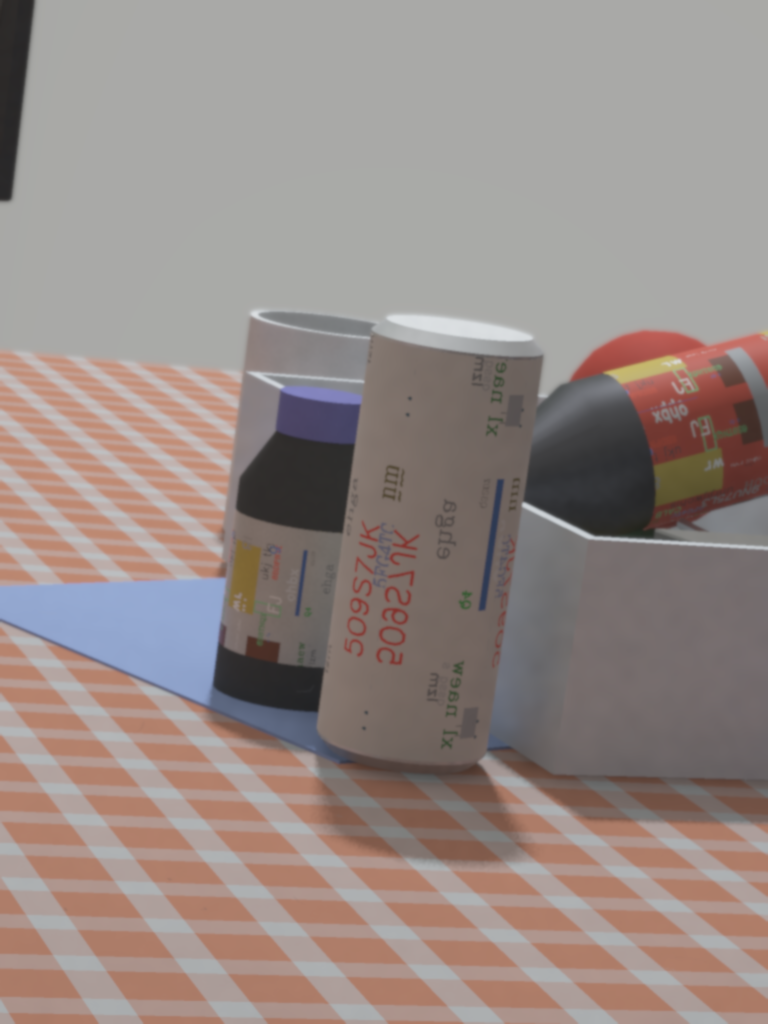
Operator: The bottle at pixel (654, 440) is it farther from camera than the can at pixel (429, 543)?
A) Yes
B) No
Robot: A
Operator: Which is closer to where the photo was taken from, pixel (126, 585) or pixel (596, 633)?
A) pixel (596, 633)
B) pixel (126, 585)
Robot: A
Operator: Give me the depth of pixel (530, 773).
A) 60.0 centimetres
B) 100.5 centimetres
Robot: B
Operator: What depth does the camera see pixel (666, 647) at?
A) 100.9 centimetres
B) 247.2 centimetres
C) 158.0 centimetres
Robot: A
